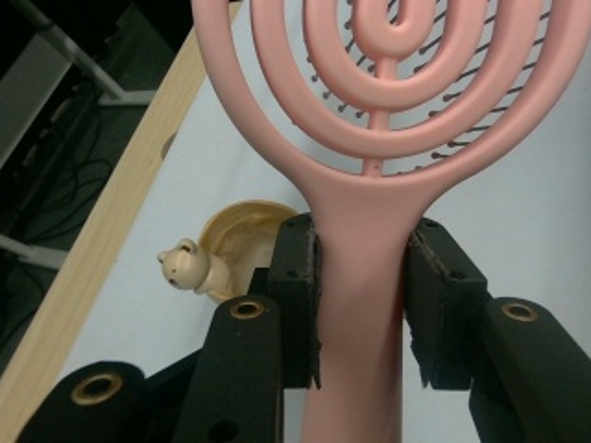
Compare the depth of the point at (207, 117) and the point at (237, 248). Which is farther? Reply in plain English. Probably the point at (207, 117).
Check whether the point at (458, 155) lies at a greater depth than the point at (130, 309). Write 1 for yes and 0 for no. 0
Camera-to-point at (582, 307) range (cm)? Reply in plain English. Close to 22 cm.
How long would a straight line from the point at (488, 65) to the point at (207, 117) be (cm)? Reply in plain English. About 40 cm.
